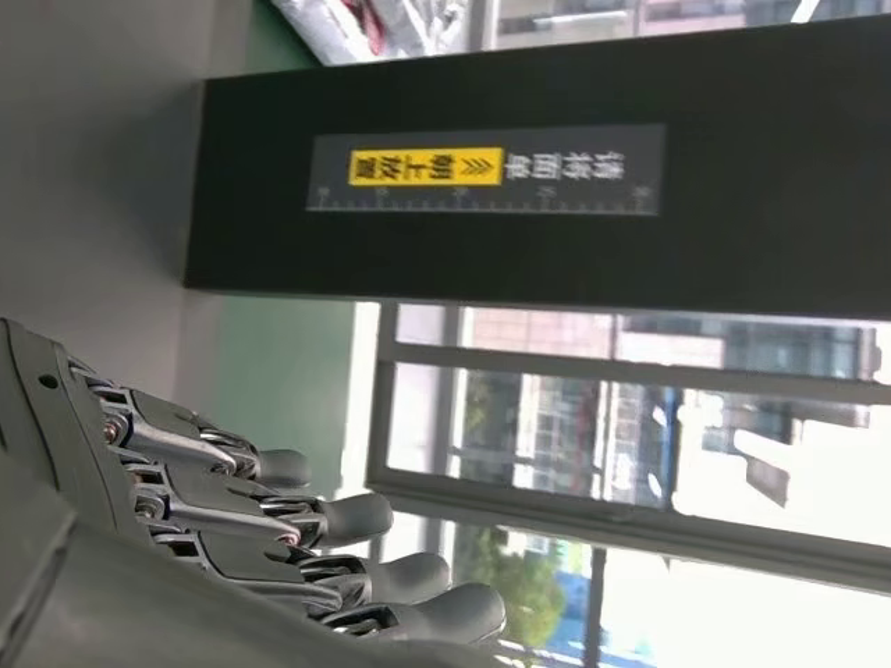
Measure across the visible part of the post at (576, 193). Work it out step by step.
Physical size ≈ 14.5 cm
Opposite edges: (576, 45), (576, 306)
Size in the image = 306 - 45 = 261 px
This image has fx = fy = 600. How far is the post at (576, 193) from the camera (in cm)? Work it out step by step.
Distance from the camera = focal length × physical size / size in the image = 600 × 14.5 / 261 = 33.3 cm
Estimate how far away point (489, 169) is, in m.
0.341
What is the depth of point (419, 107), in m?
0.359
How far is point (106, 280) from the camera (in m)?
0.351
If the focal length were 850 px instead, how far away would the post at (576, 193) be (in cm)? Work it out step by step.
Distance from the camera = focal length × physical size / size in the image = 850 × 14.5 / 261 = 47.2 cm
